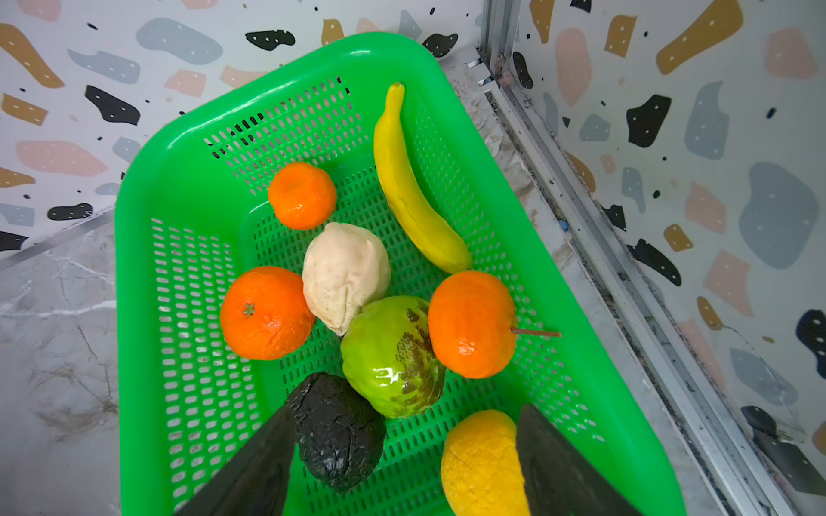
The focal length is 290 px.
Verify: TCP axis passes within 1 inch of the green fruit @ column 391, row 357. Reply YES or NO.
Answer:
NO
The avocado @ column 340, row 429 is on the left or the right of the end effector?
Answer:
left
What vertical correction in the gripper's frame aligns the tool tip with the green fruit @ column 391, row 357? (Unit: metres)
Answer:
0.040 metres down
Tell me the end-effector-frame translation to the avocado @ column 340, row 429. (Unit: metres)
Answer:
0.044 metres to the left; 0.088 metres down; 0.057 metres forward
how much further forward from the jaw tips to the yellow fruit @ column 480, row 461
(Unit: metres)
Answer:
approx. 0.039 metres
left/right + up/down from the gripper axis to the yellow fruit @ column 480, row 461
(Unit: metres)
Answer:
0.043 metres to the right; 0.088 metres down
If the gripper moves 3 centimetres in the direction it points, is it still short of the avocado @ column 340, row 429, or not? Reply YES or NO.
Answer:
YES
